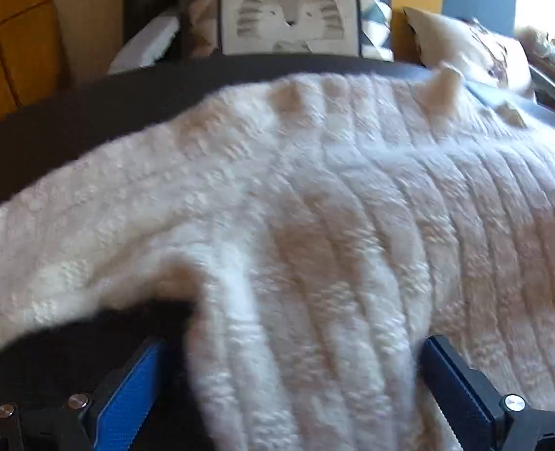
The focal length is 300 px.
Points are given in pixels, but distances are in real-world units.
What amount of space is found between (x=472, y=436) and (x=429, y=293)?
5.9 centimetres

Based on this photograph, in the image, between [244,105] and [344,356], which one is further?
[244,105]

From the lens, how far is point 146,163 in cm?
16.3

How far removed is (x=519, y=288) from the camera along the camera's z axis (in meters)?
0.099

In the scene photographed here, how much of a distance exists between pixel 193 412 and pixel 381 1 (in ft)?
2.782

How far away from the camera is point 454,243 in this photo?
0.110 m

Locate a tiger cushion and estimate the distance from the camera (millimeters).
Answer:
[293, 18], 572 millimeters

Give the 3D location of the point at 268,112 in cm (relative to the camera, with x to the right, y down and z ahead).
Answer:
(-0.6, -7.5, 18.9)

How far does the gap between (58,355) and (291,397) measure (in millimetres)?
112

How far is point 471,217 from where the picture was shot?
0.114 metres

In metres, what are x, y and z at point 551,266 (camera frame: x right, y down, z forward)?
(0.130, 0.016, 0.097)

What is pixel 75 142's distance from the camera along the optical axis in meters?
0.206

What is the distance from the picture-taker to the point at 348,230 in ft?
0.383

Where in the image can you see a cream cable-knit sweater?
(347, 219)

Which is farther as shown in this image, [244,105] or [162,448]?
[244,105]

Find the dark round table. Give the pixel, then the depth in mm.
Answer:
[53, 131], 226 mm

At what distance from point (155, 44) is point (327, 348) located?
0.555 meters

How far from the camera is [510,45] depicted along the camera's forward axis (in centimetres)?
62.1

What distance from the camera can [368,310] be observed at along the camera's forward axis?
0.328 feet

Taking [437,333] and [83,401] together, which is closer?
[83,401]
